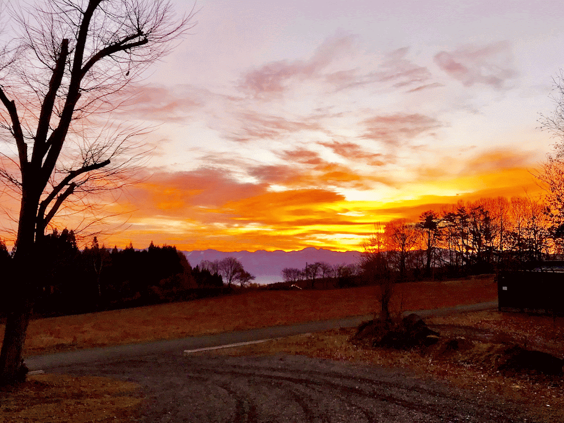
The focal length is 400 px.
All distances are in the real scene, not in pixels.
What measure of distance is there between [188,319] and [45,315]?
18209 mm

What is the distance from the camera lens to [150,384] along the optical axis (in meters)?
10.8

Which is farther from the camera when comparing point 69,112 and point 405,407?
point 69,112

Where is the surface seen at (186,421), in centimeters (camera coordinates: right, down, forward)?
(-182, 399, 761)

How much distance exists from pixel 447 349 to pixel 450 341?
0.35 metres

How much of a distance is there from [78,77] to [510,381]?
40.8ft

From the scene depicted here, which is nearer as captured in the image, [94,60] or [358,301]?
[94,60]

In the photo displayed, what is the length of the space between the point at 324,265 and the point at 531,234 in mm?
44671

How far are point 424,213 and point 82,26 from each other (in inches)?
2179

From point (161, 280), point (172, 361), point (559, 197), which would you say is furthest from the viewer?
point (161, 280)

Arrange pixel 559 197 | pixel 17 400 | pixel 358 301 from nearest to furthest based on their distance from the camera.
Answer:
pixel 17 400 < pixel 559 197 < pixel 358 301

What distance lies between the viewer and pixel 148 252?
57.4 m

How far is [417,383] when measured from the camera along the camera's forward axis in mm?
9573

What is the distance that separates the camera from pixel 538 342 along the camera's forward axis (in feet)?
46.6

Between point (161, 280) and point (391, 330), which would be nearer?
point (391, 330)

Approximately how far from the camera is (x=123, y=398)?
9.16 metres

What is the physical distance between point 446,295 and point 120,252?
43006 millimetres

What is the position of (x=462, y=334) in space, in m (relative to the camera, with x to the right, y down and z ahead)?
(6.98, 4.77, 15.55)

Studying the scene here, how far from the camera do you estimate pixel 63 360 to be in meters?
15.1

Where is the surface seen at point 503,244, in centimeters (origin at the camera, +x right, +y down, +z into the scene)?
(2029, 307, 3686)

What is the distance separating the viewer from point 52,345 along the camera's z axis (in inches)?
726

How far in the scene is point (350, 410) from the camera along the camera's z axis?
7878mm

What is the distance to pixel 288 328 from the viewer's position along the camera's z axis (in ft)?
66.5
